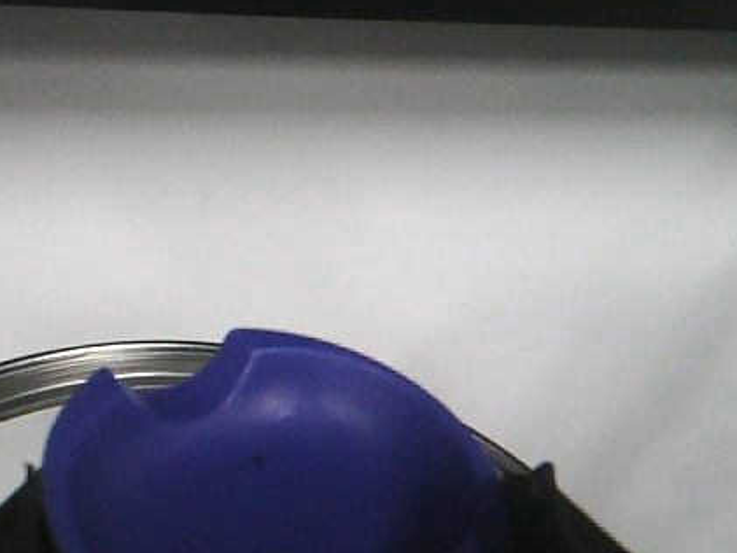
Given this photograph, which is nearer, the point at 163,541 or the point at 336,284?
the point at 163,541

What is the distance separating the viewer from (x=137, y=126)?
275 millimetres

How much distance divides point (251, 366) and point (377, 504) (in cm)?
2.8

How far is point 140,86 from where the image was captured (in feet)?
0.886

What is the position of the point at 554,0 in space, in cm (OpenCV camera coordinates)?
(4.8, -7.3, 23.4)

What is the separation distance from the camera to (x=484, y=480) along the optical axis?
120 mm

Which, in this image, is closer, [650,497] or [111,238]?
[111,238]

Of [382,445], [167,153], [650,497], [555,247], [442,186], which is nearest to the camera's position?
[382,445]

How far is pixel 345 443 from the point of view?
0.129 m

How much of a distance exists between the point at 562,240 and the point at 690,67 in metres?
0.079

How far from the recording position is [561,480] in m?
0.422

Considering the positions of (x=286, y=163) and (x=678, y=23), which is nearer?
(x=678, y=23)

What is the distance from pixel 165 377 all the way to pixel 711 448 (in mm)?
338

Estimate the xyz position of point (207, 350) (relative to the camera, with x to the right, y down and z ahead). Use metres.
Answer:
(-0.037, 0.017, 0.198)

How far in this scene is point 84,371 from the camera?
7.29 inches

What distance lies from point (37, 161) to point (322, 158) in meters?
0.096

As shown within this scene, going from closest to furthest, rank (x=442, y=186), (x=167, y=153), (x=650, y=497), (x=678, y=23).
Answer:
(x=678, y=23) → (x=167, y=153) → (x=442, y=186) → (x=650, y=497)

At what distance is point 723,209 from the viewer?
37.7 centimetres

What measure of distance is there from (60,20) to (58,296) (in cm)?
9.3

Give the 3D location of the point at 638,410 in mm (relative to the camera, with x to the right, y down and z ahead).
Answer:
(125, 62, 416)

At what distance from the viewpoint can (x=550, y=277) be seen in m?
0.362

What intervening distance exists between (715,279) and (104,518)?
0.344 metres

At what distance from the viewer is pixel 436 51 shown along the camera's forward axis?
301mm
